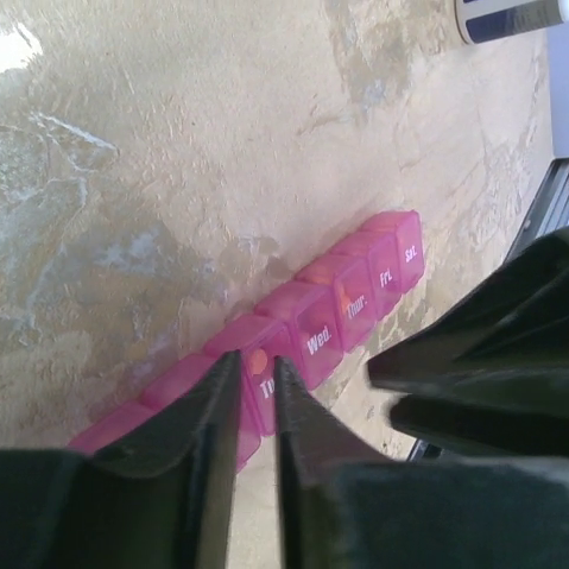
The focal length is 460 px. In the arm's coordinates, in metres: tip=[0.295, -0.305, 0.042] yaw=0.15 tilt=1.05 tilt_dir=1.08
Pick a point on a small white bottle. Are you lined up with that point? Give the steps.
Small white bottle: at (484, 19)
Going straight down, the gripper lands at: (195, 349)
Offset right in the image ~ 0.221 m
Offset up in the image ~ 0.193 m
Image right, in the arm's axes = (cos(yaw), sin(yaw)) = (cos(0.15), sin(0.15)) = (0.989, 0.149)
Image up, in the arm's axes = (-sin(yaw), cos(yaw)) = (-0.149, 0.989)
Move = offset right * image right + offset up * image up = 0.221 * (0.989, 0.149) + 0.193 * (-0.149, 0.989) = (0.190, 0.224) m
New position = tip + move = (0.295, -0.305) + (0.190, 0.224) = (0.485, -0.081) m
Length of the move = sqrt(0.190**2 + 0.224**2) = 0.294 m
Lined up (within 0.02 m)? 0.294 >= 0.02, so no
